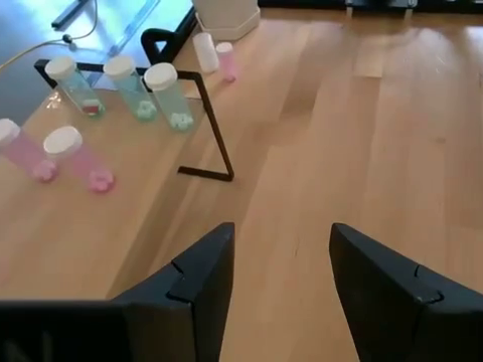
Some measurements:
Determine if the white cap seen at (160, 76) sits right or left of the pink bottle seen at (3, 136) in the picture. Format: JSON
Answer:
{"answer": "right"}
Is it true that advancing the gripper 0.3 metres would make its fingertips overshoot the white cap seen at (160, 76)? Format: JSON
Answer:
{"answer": true}
